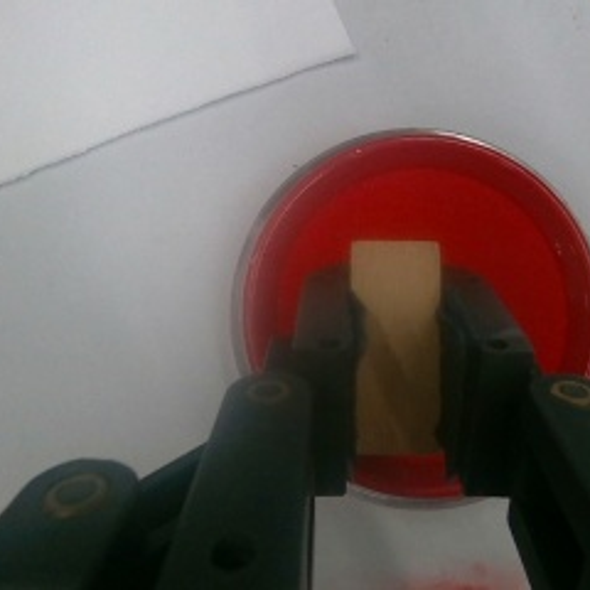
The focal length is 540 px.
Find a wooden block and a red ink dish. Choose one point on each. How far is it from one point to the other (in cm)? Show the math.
Wooden block: at (394, 342), depth ≈ 9.2 cm
Red ink dish: at (527, 247), depth ≈ 11.7 cm
Gap across the image ≈ 3.6 cm
Depth gap = 11.7 - 9.2 = 2.5 cm
Total distance = sqrt(gap across the image^2 + depth gap^2) = sqrt(3.6^2 + 2.5^2) = 4.4 cm
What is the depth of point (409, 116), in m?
0.130
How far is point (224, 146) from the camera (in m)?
0.126
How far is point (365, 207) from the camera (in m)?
0.115
